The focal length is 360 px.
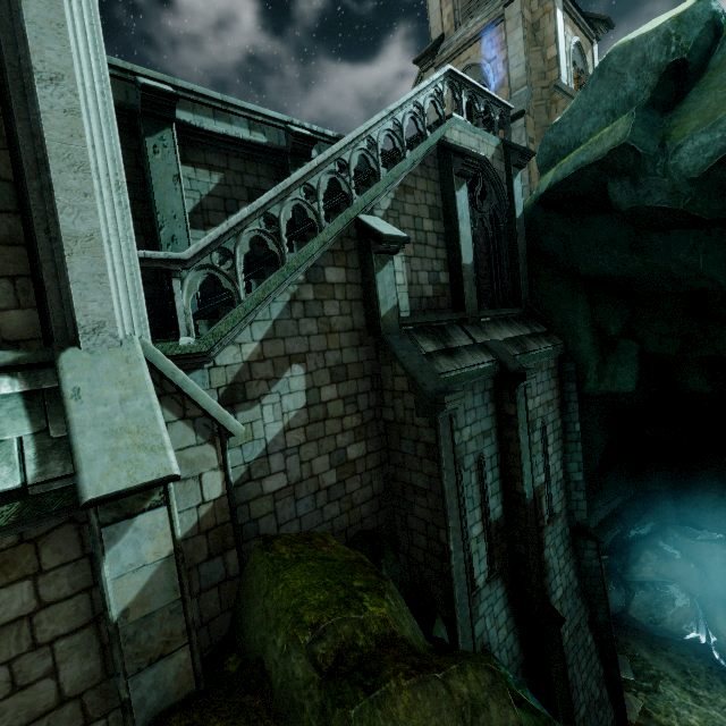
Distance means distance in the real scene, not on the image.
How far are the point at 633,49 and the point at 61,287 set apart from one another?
1017 cm

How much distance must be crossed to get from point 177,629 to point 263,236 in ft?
18.3

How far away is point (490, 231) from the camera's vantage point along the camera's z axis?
11.1 metres

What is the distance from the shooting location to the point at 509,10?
1434cm

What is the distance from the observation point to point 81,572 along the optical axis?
11.7 feet

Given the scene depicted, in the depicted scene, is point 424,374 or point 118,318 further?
point 424,374

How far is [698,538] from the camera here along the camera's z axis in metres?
16.5

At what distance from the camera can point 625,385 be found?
11469 millimetres

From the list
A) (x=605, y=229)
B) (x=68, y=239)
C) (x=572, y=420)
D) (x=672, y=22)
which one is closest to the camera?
(x=68, y=239)

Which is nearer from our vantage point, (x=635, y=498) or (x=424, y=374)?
(x=424, y=374)

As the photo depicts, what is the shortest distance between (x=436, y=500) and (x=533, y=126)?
1512cm

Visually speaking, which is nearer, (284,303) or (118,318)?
(118,318)

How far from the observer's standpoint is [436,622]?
6.66 m

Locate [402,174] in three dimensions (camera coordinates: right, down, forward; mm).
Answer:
(915, -4415, 8484)

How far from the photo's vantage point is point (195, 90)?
770 centimetres

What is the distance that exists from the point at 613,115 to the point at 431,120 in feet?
39.8

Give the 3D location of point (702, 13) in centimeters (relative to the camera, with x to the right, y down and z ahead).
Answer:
(566, -583, 604)

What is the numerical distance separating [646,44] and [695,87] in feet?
3.90

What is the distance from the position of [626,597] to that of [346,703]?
66.9ft

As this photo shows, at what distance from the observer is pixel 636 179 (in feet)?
24.2

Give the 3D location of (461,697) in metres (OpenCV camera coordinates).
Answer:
(0.93, 3.17, 3.45)

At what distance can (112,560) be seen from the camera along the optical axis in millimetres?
3465

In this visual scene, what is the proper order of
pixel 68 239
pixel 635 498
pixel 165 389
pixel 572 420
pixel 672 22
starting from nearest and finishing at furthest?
pixel 68 239 → pixel 165 389 → pixel 672 22 → pixel 572 420 → pixel 635 498
